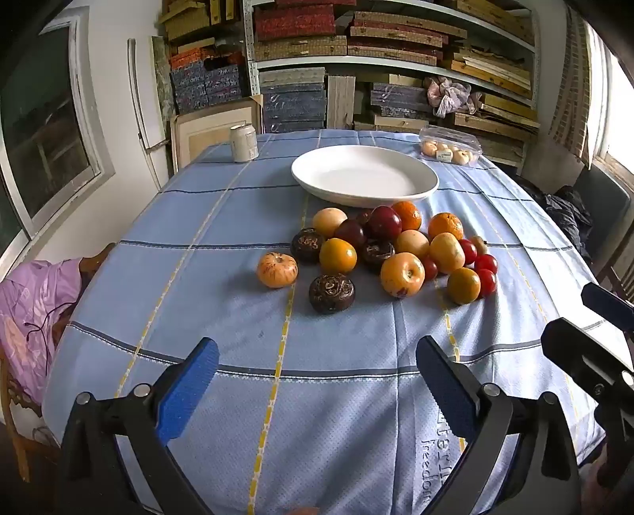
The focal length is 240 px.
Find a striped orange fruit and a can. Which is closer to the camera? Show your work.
Striped orange fruit: pixel (277, 269), depth ≈ 23.2 cm
Can: pixel (244, 143), depth ≈ 48.9 cm
Compare the depths: 23.2 < 48.9
Answer: striped orange fruit
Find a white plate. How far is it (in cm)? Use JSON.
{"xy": [365, 176], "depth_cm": 42.5}
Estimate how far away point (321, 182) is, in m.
0.405
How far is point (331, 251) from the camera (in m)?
0.242
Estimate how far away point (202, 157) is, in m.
0.575
